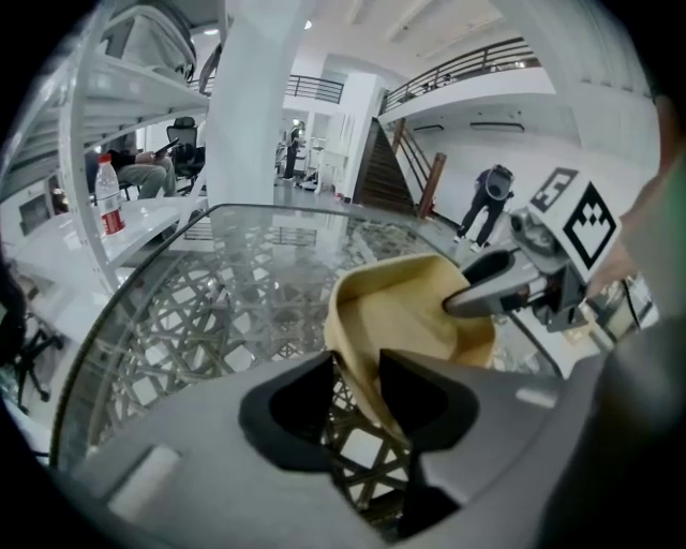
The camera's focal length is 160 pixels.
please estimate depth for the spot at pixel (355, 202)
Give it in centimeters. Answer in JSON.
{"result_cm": 244}
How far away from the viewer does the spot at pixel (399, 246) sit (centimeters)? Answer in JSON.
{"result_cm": 41}
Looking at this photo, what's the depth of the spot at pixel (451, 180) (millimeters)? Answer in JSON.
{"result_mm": 3293}
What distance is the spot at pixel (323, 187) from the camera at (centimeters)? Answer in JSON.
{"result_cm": 313}
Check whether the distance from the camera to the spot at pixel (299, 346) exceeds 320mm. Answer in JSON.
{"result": false}
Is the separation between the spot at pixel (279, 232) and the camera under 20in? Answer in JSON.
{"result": true}
